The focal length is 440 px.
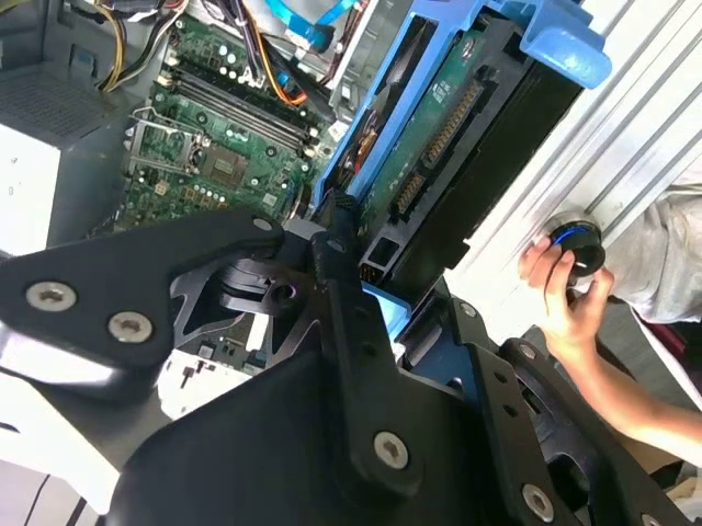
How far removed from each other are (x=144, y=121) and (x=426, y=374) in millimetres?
402

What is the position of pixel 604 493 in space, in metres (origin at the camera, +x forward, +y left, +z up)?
(0.083, -0.049, -0.045)

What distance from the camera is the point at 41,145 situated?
307mm

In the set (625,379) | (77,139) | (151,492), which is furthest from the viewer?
(625,379)

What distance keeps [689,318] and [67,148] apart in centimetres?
99.2

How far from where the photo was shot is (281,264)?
11.6 centimetres

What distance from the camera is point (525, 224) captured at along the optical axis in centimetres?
51.5

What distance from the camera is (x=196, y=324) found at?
0.104 m

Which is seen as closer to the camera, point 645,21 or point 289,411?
point 289,411

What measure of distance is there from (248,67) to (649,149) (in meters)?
0.424

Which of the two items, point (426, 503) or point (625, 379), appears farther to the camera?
point (625, 379)

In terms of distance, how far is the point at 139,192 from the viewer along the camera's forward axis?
477mm

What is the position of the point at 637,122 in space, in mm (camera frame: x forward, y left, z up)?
(448, -301, 145)

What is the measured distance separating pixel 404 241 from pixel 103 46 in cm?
42.6

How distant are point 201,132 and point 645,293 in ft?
2.614

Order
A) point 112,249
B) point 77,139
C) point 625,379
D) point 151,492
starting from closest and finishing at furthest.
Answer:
point 151,492 → point 112,249 → point 77,139 → point 625,379

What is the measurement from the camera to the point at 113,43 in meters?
0.404

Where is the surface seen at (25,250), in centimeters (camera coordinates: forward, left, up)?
(35.5, 26.7, 0.9)

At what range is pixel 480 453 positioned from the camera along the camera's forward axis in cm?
7.7

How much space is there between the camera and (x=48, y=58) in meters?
0.413

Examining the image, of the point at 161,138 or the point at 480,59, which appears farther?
the point at 161,138

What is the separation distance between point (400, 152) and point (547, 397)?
0.077 meters

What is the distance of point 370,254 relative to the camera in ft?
0.415
